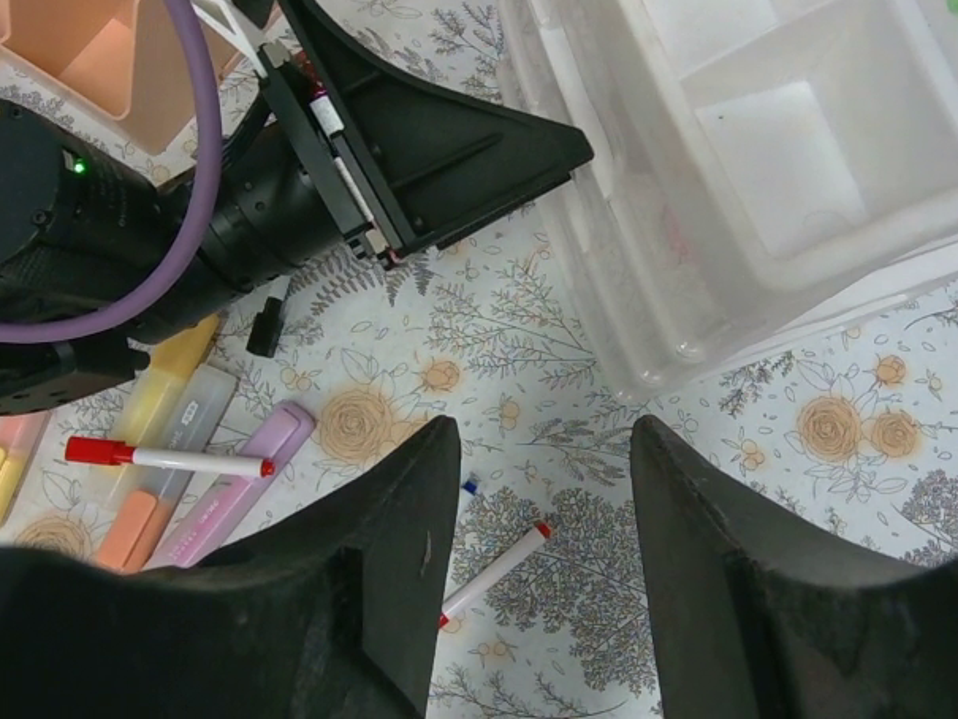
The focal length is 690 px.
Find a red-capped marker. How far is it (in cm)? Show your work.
Position in the image: (86, 450)
Edge pixels: (67, 448), (275, 471)
Apparent size = sqrt((275 - 67)**2 + (471 - 448)**2) = 209 px
Actual size ~ 10.5 cm
Distance = focal length * actual size / apparent size = 690 * 10.5 / 209 = 34.7 cm
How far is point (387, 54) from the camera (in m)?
0.44
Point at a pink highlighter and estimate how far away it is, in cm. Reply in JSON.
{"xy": [212, 520], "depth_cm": 35.9}
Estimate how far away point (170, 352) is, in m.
0.37
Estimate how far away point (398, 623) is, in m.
0.09
